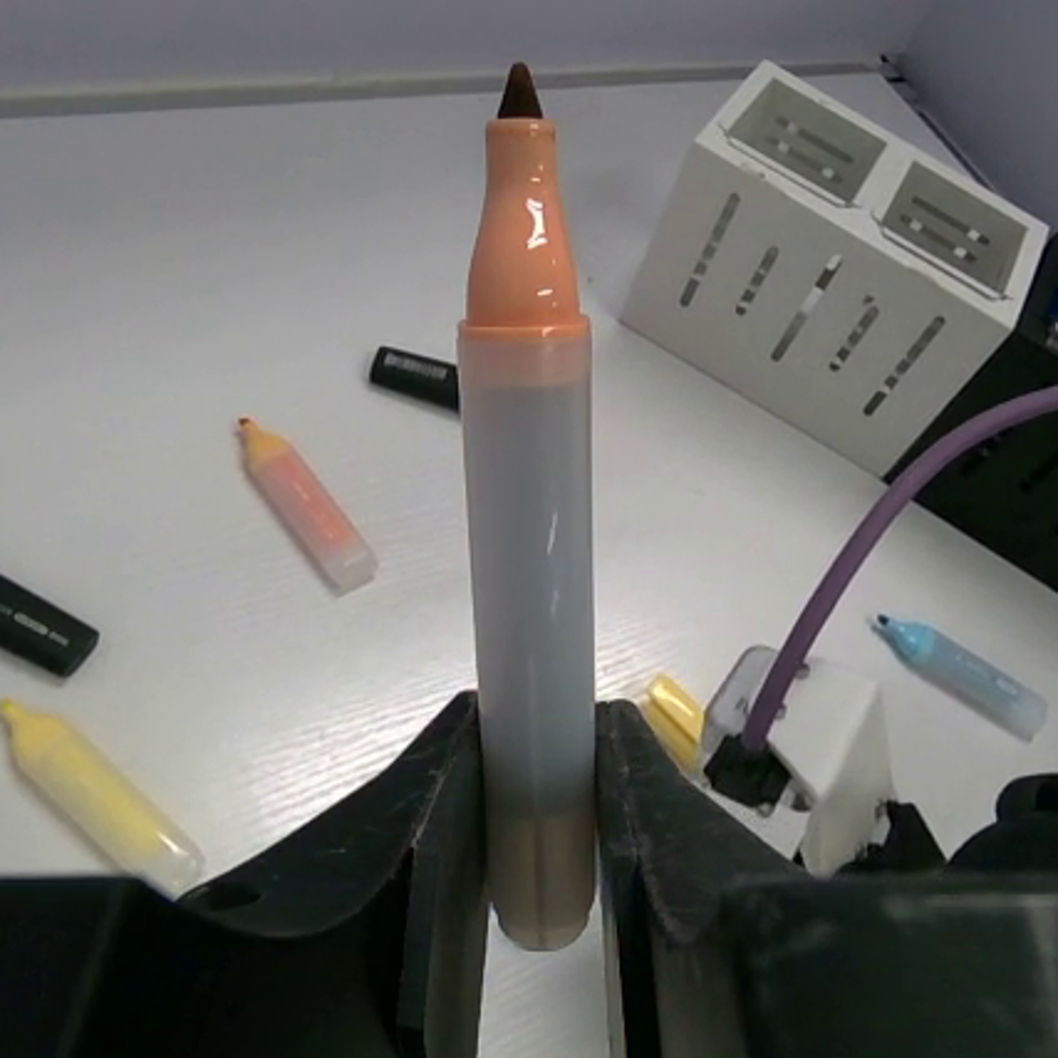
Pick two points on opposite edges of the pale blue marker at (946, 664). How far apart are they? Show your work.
True size: about 10.4 cm
Edge pixels: (874, 620), (1041, 722)
Apparent size = sqrt((1041 - 874)^2 + (722 - 620)^2) = 196 px
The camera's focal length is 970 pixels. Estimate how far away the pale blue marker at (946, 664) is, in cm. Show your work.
Distance from the camera = focal length * true size / apparent size = 970 * 10.4 / 196 = 51.5 cm
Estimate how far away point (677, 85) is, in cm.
73.9
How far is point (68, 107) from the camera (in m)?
0.551
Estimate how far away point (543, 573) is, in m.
0.105
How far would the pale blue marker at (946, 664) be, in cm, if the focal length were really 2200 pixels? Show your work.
Distance from the camera = focal length * true size / apparent size = 2200 * 10.4 / 196 = 116.7 cm
